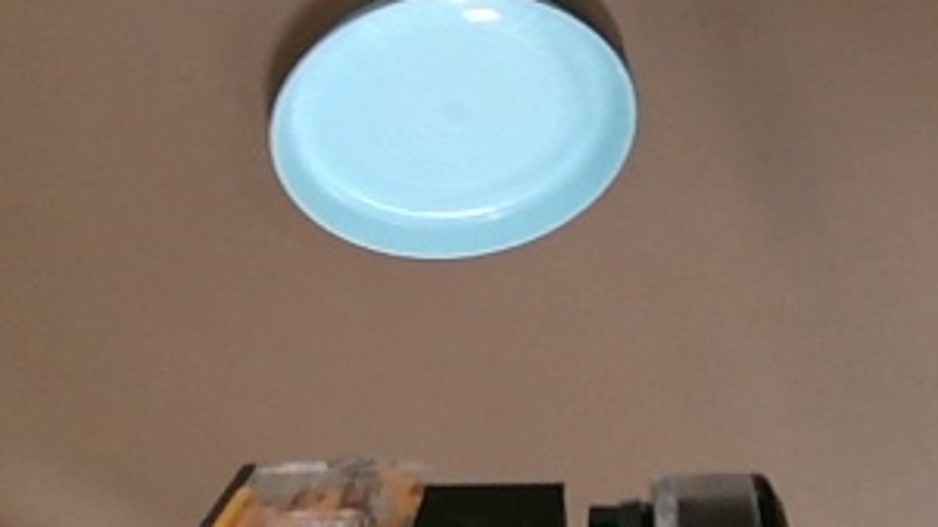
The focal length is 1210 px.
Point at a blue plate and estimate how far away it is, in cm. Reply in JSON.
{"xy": [459, 120], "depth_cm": 63.2}
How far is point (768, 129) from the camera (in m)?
0.688
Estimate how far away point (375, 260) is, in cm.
70.8
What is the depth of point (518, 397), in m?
0.838
